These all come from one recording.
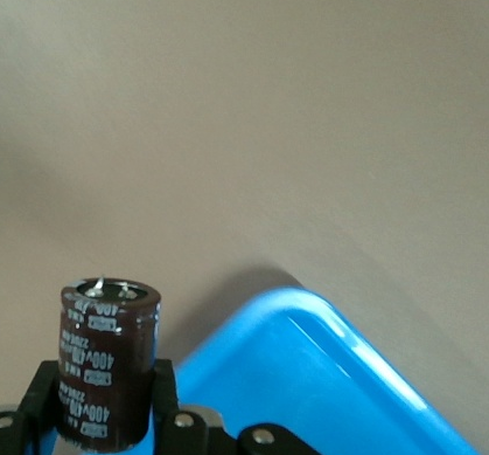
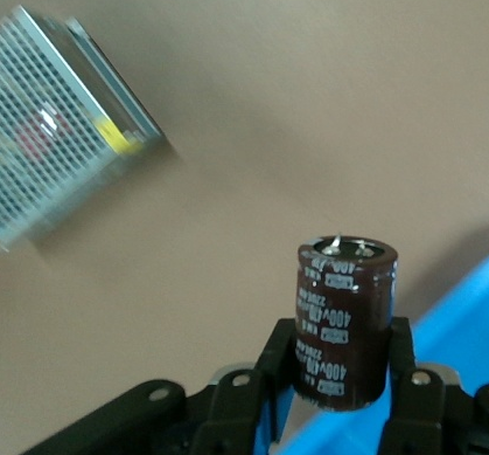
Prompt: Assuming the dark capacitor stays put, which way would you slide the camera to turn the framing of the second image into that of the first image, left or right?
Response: right

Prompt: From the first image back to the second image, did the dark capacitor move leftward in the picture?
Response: no

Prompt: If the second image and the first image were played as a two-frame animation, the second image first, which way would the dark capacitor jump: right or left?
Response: left

